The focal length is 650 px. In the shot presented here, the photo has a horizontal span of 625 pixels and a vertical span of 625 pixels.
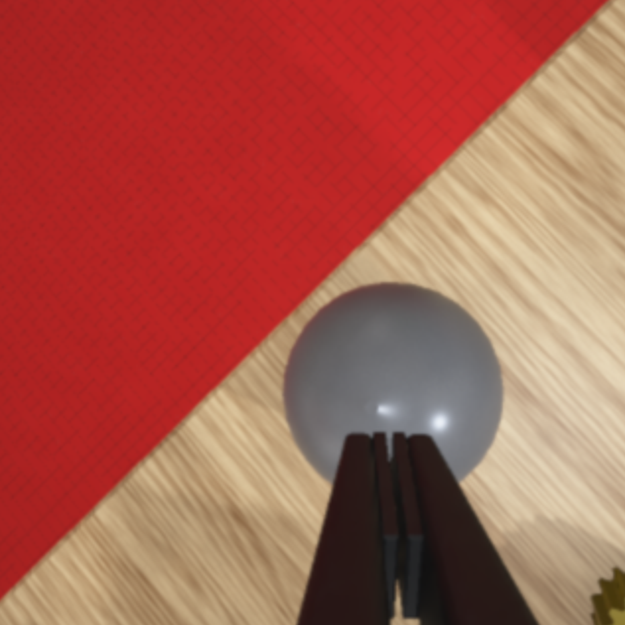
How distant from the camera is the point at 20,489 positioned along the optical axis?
1.224 metres

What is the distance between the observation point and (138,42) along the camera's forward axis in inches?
45.05

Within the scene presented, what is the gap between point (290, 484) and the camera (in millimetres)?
206

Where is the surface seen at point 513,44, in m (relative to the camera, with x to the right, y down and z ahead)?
(0.308, -0.410, 0.969)

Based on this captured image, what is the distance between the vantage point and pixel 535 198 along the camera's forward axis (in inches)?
7.26

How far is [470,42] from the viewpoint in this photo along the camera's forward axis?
3.239 feet

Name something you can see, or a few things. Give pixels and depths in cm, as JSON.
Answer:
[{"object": "ball", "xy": [393, 375], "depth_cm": 14.1}]

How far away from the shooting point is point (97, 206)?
117.2cm

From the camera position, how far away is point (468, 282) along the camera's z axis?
0.624 ft

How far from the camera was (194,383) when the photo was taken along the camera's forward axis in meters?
1.125
